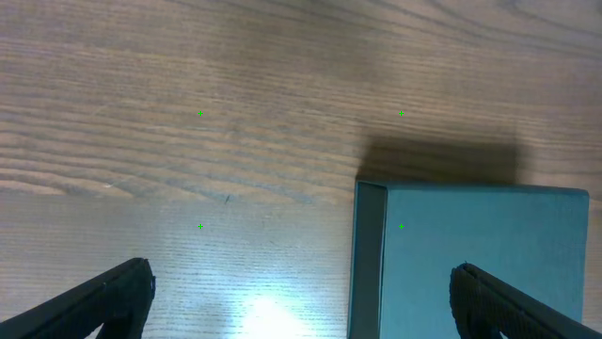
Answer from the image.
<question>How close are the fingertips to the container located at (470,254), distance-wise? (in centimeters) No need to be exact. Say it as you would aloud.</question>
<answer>twenty-two centimetres</answer>
